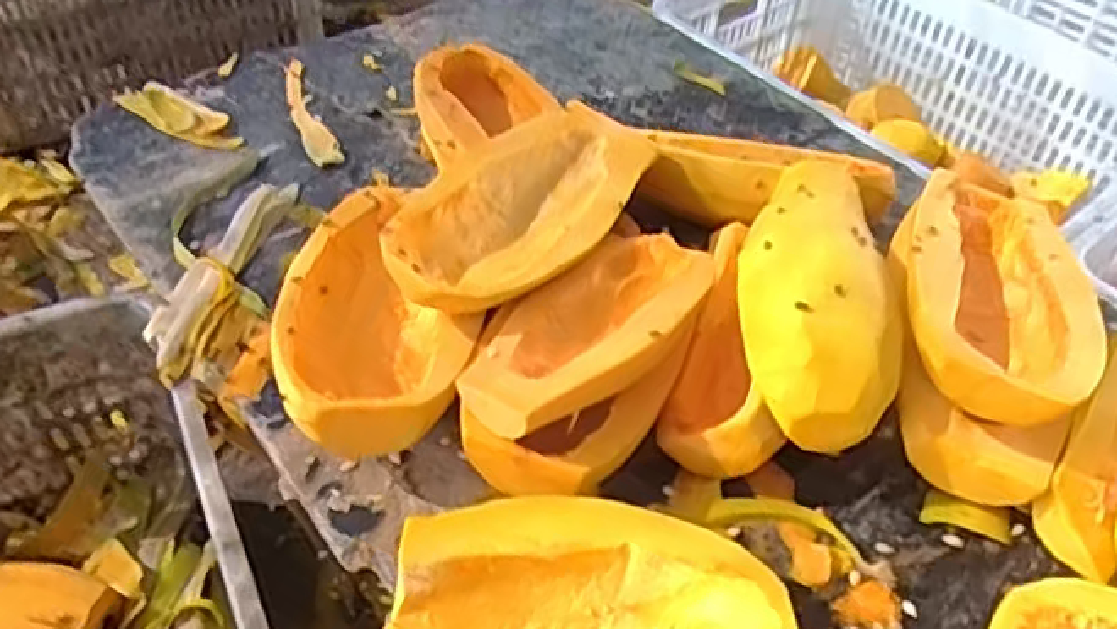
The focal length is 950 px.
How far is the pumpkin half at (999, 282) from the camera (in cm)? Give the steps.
Edge pixels: (999, 194), (999, 423)
Real size ≈ 15.2 cm
Size in the image = 423 - 194 = 229 px
Distance from the camera = focal length · real size / size in the image = 950 · 15.2 / 229 = 63.1 cm
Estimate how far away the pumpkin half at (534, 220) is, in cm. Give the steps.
Edge pixels: (401, 292), (640, 132)
Real size ≈ 19.6 cm
Size in the image = √((640 - 401)² + (292 - 132)²) = 288 px
Distance from the camera = focal length · real size / size in the image = 950 · 19.6 / 288 = 64.7 cm
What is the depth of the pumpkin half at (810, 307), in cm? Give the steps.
Edge pixels: (790, 166), (846, 448)
Real size ≈ 19.0 cm
Size in the image = √((846 - 790)² + (448 - 166)²) = 288 px
Distance from the camera = focal length · real size / size in the image = 950 · 19.0 / 288 = 62.7 cm
